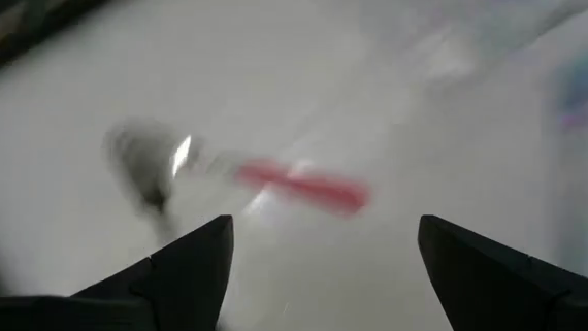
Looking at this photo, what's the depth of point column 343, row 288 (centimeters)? 25.2 centimeters
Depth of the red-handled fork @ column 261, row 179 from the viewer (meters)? 0.274 meters
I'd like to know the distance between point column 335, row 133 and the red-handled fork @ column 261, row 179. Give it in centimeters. 7.4 centimeters
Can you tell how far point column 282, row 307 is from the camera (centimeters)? 24.8 centimeters
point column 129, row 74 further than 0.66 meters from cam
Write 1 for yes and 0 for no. 0
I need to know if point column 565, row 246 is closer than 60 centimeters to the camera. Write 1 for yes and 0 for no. 1
